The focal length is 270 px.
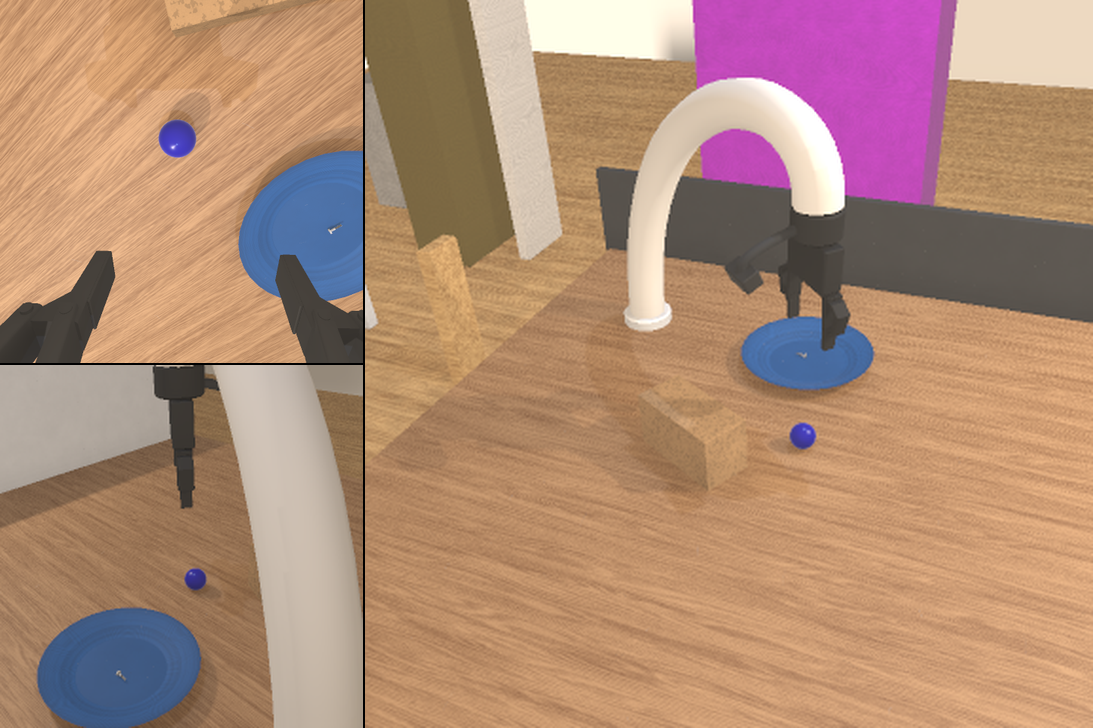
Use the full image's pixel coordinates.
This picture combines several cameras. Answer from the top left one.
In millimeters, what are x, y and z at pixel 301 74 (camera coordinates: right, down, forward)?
(124, -111, 277)

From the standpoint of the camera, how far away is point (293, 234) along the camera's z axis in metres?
0.357

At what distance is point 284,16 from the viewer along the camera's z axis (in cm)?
25.5

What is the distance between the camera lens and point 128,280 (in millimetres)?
400

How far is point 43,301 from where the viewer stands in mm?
419

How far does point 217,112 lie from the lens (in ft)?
0.969

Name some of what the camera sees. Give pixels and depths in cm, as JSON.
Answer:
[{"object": "ball", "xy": [177, 139], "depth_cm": 26.8}, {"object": "bolt", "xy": [334, 228], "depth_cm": 34.7}, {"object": "plate", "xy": [326, 202], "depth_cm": 33.6}]

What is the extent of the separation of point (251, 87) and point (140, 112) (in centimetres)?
12.0

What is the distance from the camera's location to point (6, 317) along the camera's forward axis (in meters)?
0.435

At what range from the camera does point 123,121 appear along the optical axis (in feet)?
0.989

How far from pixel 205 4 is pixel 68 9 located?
0.151m

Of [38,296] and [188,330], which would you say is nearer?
[38,296]

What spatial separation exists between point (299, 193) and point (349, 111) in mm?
108

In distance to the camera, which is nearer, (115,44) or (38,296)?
(115,44)

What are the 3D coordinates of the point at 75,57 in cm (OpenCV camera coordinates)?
(-10.4, -12.3, 27.5)

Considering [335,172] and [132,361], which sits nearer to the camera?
[335,172]

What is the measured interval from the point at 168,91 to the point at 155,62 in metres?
0.031

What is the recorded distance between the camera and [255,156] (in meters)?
0.316
